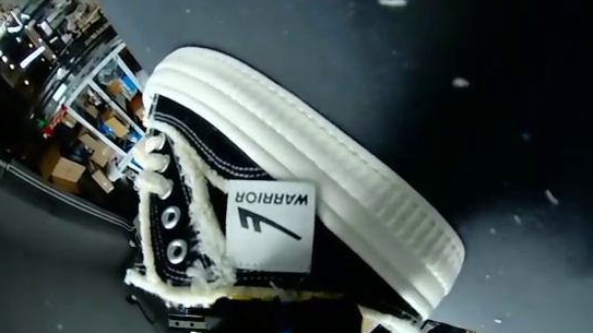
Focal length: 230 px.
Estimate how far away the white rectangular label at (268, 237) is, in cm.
9.3
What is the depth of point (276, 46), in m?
0.074
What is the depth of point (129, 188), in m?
3.525
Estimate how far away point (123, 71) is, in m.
1.816
